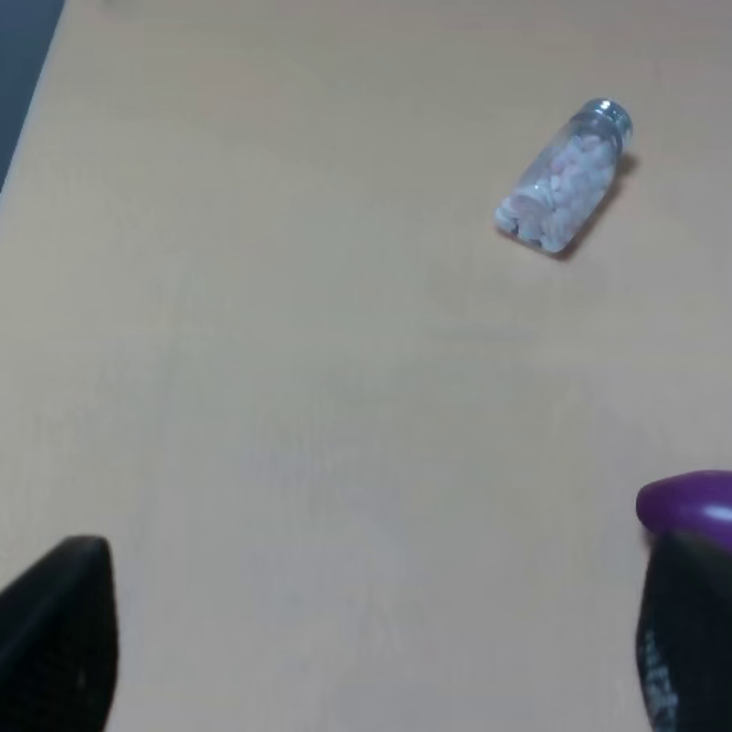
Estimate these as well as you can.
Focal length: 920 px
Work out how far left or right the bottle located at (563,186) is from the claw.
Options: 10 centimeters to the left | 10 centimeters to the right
10 centimeters to the right
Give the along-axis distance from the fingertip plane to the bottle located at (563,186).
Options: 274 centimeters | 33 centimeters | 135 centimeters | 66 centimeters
33 centimeters
